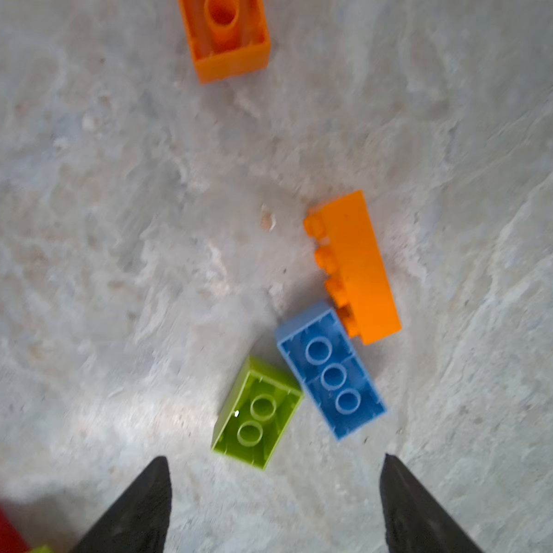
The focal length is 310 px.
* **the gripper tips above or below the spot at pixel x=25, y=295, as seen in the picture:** below
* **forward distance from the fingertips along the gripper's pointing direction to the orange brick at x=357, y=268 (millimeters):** 69
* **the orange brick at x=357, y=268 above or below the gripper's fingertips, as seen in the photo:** above
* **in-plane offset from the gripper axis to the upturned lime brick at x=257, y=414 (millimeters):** left: 8, down: 41
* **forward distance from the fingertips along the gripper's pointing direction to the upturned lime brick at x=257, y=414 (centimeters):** 5.8
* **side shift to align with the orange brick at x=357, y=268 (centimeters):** right: 3.8
